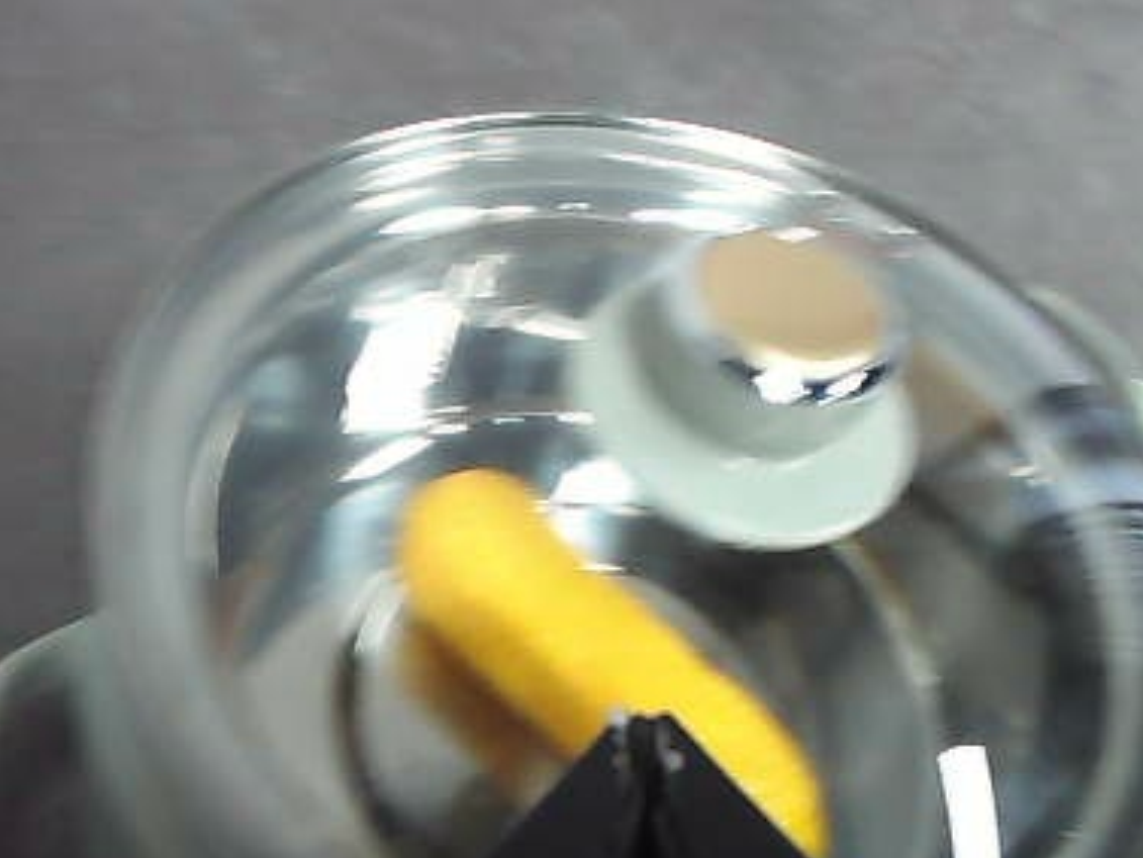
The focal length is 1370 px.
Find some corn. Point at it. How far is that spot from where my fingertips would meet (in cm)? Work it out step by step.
Where the fingertips would meet: at (643, 762), depth ≈ 13.3 cm
Corn: at (562, 647), depth ≈ 31.1 cm
Ahead = object depth - fingertip depth = 31.1 - 13.3 = 17.8 cm
Right of the fingertips ≈ -1.8 cm
Down from the fingertips ≈ 1.0 cm
Total distance = sqrt(ahead^2 + right^2 + down^2) = sqrt(17.8^2 + (-1.8)^2 + 1.0^2) = 17.9 cm
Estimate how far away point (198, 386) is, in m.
0.286
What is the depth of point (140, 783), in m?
0.243
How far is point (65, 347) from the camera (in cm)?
45.4
